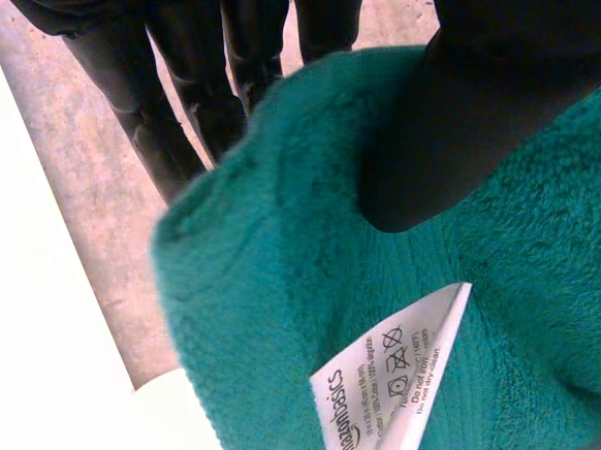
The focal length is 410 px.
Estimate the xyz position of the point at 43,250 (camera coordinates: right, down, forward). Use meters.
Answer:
(-0.351, 0.035, 0.560)

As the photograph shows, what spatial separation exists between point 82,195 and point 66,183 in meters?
0.029

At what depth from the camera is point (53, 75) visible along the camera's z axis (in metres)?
0.612

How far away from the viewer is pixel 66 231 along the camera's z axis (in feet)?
2.048

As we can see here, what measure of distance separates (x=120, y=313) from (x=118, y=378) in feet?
0.326

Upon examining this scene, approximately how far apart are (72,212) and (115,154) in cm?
11.1

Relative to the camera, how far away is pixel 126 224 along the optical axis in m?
0.639

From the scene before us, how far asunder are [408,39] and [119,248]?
562 mm

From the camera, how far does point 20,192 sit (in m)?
0.573

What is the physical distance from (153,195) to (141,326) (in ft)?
0.695

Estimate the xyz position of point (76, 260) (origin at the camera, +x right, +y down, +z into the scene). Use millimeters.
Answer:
(-340, 54, 622)

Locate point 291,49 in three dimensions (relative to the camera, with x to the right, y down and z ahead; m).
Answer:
(-0.013, -0.271, 0.630)

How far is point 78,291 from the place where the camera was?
0.598 m

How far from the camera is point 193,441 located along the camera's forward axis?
450 mm

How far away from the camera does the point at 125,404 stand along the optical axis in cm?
59.4

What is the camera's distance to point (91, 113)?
0.620m

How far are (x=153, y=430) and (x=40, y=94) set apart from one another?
0.506 meters

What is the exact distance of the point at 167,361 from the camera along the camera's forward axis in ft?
2.165
